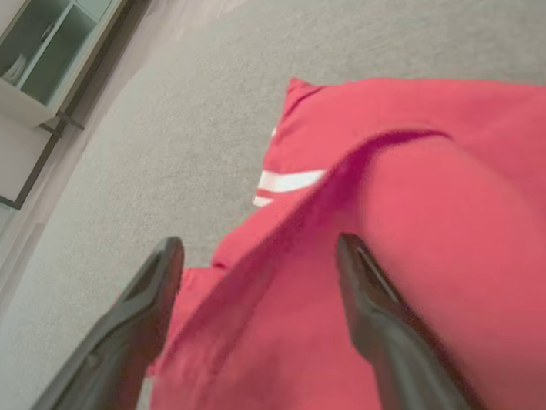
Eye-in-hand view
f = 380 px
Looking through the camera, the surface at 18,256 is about 160.7 cm away.
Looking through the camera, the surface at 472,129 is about 11.7 cm away.
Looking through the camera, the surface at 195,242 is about 20.8 cm away.
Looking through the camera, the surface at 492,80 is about 13.7 cm away.
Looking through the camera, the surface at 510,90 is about 11.8 cm away.
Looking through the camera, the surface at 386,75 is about 17.1 cm away.
